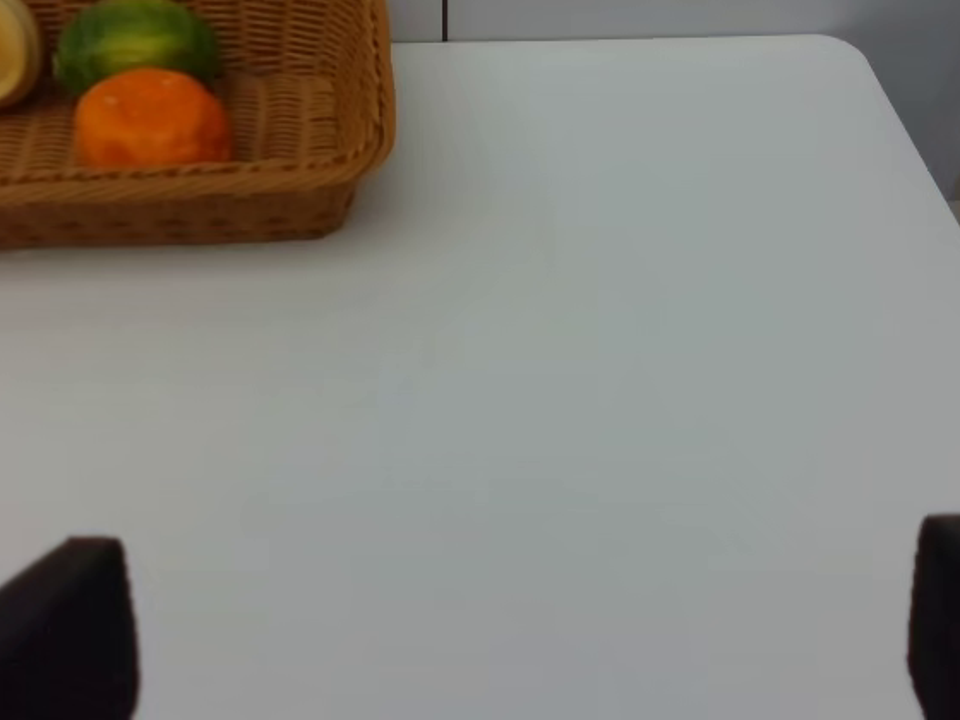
Would a move to the left bring the gripper in line with the orange located at (143, 115)? (Y/N)
Y
Give me the depth of the orange located at (143, 115).
about 50.4 cm
